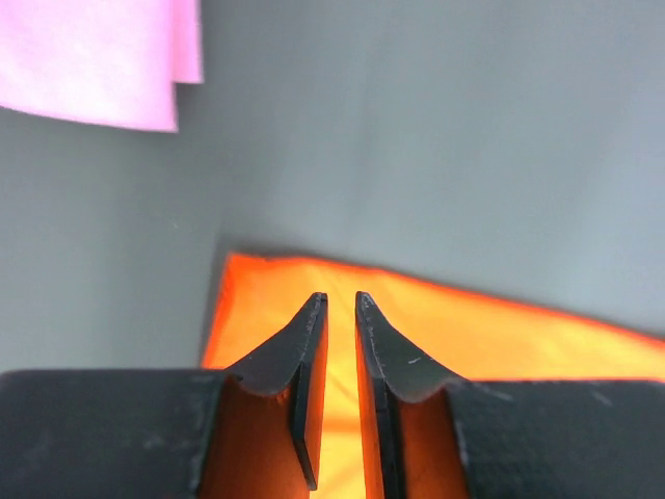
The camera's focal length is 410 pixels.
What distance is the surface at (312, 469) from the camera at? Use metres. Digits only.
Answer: 0.085
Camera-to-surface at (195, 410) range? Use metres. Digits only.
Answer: 0.033
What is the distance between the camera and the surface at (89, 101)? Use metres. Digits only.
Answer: 0.155
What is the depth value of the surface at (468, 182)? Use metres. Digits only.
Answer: 0.226
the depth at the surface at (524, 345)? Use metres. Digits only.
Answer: 0.271
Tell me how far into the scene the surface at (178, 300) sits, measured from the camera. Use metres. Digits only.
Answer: 0.210
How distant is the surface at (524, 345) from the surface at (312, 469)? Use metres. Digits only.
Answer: 0.228
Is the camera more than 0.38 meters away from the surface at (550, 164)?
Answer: nope
